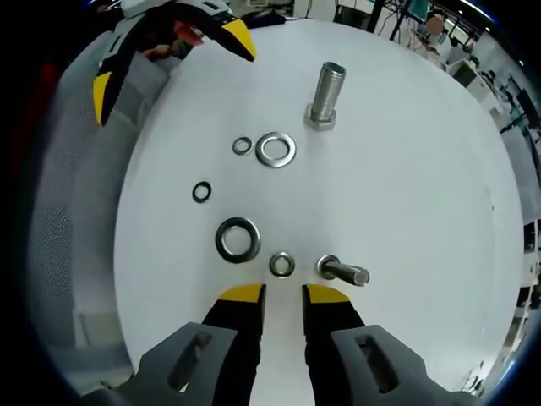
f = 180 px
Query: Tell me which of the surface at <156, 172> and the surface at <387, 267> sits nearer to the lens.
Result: The closer one is the surface at <387, 267>.
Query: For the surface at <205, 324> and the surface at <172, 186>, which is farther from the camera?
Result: The surface at <172, 186>, it's more distant.
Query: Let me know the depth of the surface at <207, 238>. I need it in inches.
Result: Roughly 5.3 inches.
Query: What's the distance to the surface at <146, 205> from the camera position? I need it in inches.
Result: It's 5.6 inches away.
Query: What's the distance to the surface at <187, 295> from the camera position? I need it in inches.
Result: Looks like 4.9 inches.
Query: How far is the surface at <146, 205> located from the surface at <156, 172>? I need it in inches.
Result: Straight line: 1.3 inches.
